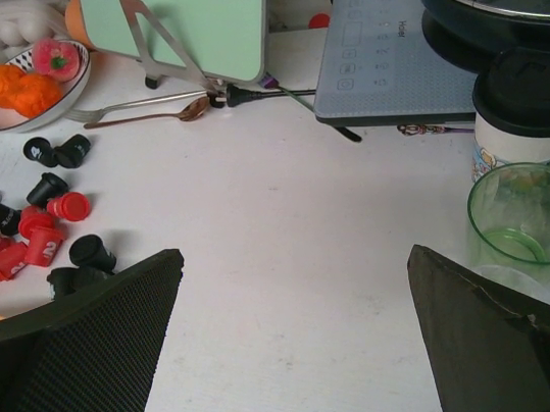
depth of the spot at pixel [188, 159]
[inches] Roughly is fine. 20 inches.
what's the real distance the spot at pixel [415, 143] to the spot at pixel [182, 30]
[inches] Roughly is fine. 13 inches.
What is the distance between the camera and the spot at pixel [182, 30] (inches)? Roughly is fine. 20 inches.
